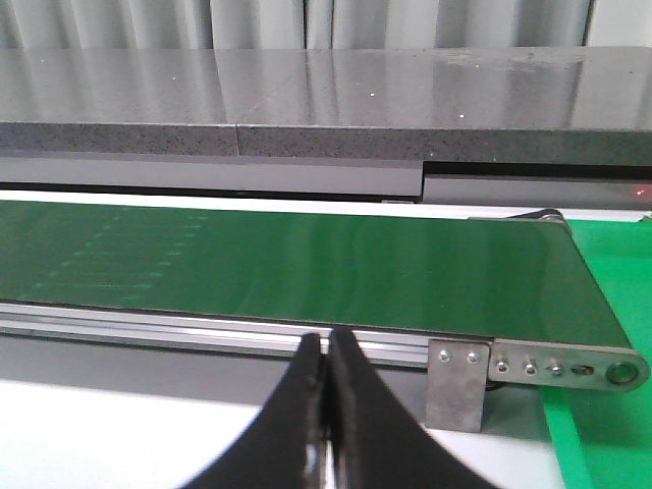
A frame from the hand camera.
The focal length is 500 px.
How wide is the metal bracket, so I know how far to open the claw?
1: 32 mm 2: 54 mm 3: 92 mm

1

